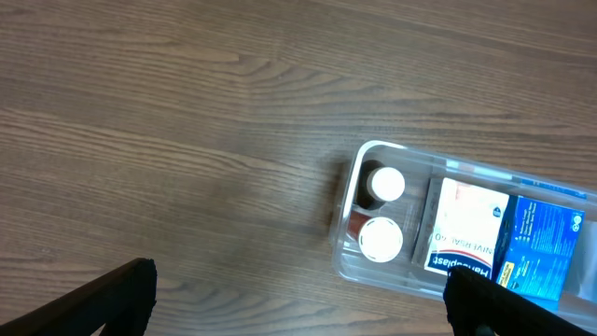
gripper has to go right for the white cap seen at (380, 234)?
Yes.
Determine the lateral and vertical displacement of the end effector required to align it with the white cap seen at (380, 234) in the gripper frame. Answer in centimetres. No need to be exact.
right 6 and down 7
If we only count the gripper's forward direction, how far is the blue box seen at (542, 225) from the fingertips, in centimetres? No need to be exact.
21
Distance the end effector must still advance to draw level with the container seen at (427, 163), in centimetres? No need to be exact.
21
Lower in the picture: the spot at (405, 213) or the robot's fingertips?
The robot's fingertips.
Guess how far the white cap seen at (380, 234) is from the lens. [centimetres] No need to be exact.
23
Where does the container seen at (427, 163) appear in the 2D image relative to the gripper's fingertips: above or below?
Above.
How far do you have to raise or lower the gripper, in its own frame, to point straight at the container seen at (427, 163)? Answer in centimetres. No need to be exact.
down 6
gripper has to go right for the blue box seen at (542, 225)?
Yes.
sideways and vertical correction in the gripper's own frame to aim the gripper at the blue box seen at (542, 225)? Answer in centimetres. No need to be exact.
right 28 and down 14
